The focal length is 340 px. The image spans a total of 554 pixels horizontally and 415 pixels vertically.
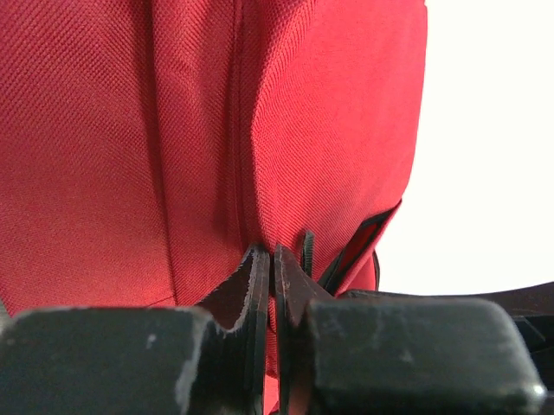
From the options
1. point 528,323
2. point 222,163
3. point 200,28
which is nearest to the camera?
point 200,28

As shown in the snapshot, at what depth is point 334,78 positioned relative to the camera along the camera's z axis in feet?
0.470

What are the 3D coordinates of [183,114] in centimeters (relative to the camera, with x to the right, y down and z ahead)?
(-3.5, -3.5, 12.4)

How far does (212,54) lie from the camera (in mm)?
117

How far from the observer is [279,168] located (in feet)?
0.434

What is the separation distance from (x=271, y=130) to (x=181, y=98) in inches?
1.34

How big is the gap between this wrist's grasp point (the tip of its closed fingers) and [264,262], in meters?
0.026

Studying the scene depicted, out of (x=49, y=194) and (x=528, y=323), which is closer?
(x=49, y=194)

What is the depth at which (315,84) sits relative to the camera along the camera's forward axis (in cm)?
13.4

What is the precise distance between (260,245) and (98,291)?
8.3 centimetres

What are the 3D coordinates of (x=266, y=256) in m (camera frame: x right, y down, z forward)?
(-0.004, 0.018, 0.130)

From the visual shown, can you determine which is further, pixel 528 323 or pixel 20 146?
pixel 528 323

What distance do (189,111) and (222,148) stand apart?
18 mm

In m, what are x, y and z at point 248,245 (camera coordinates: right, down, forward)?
(-0.012, 0.015, 0.144)

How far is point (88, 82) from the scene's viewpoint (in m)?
0.115

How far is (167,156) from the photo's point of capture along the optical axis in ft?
0.435

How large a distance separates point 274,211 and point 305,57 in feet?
0.192

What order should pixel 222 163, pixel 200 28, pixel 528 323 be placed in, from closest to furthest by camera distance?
1. pixel 200 28
2. pixel 222 163
3. pixel 528 323

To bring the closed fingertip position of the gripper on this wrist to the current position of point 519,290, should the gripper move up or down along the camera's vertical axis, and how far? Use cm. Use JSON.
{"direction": "down", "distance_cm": 2.4}

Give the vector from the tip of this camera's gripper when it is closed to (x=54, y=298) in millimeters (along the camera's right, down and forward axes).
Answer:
(-97, 22, 1)

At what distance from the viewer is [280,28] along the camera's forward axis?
0.107 m

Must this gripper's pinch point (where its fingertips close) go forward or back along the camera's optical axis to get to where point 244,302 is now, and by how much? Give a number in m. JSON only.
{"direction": "back", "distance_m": 0.067}

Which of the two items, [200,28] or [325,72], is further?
[325,72]

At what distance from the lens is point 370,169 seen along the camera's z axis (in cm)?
19.4

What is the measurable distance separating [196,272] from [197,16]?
109 millimetres

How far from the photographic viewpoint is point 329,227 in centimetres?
17.5
